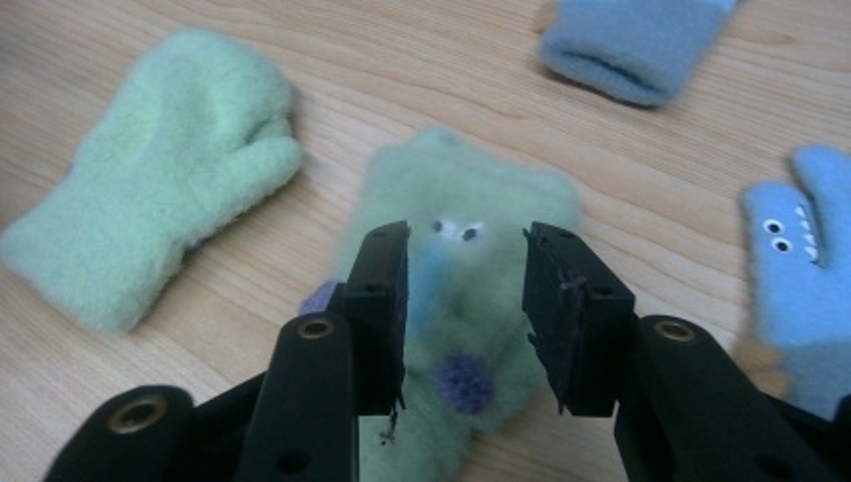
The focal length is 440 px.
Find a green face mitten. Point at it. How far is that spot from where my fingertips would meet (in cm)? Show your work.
Where the fingertips would meet: at (459, 266), depth ≈ 11.2 cm
Green face mitten: at (187, 151), depth ≈ 15.1 cm
Ahead = object depth - fingertip depth = 15.1 - 11.2 = 3.9 cm
Right of the fingertips ≈ -9.1 cm
Down from the fingertips ≈ -3.7 cm
Distance = sqrt(ahead^2 + right^2 + down^2) = sqrt(3.9^2 + (-9.1)^2 + (-3.7)^2) = 10.6 cm
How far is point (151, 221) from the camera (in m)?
0.14
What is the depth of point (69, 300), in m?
0.13
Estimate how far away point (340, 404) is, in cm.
5.4
